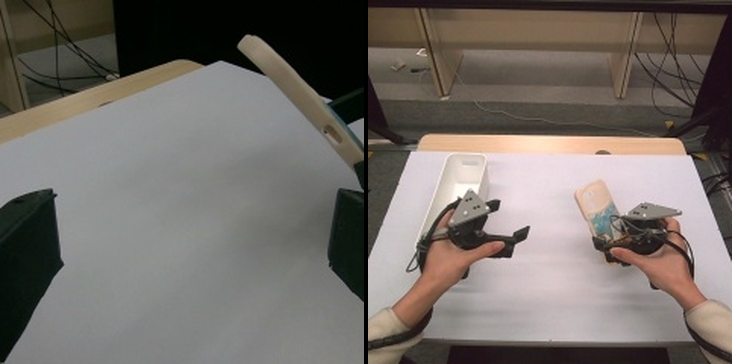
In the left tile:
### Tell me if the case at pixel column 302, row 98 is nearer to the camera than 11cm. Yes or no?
no

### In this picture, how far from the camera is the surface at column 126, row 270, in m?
0.261

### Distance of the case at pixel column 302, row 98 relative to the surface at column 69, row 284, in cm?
20.9

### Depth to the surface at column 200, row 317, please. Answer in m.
0.237

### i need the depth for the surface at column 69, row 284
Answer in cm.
24.8

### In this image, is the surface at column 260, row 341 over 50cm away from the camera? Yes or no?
no

